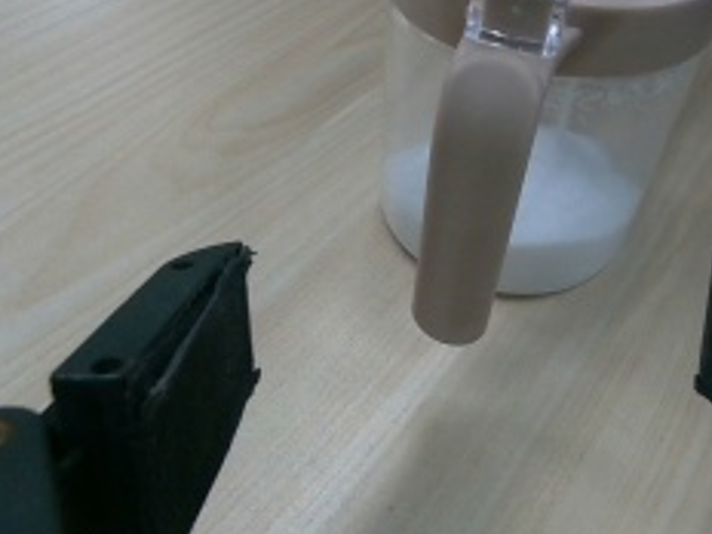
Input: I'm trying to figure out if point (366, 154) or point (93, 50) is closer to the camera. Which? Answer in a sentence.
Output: Point (366, 154) is closer.
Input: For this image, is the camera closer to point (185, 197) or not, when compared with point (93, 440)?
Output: no
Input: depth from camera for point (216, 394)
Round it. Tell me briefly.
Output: Roughly 9 cm from the viewpoint.
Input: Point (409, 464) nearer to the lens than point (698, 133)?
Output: yes
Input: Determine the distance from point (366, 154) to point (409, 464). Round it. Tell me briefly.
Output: Around 11 cm.
